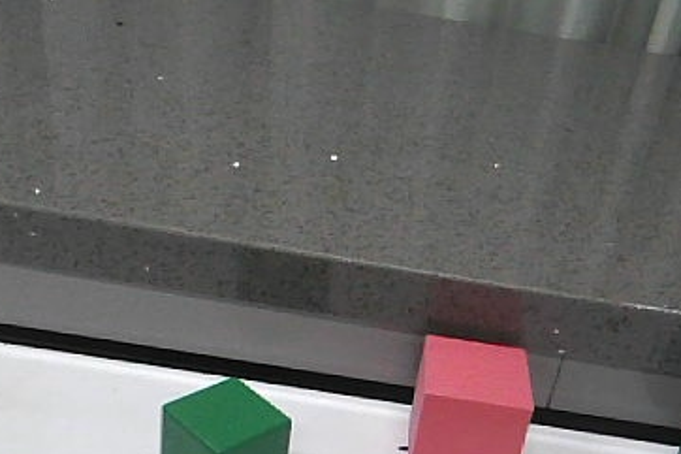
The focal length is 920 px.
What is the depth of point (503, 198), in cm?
63.0
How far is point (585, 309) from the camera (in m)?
0.529
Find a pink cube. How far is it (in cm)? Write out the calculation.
Pixel: (473, 402)
Opposite edges: (415, 405), (530, 423)
Span in pixels = √((530 - 415)² + (423 - 405)²) = 116 px
Physical span ≈ 6.2 cm
Distance from the camera = focal length × physical span / span in pixels = 920 × 6.2 / 116 = 49.2 cm
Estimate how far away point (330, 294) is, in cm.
54.1
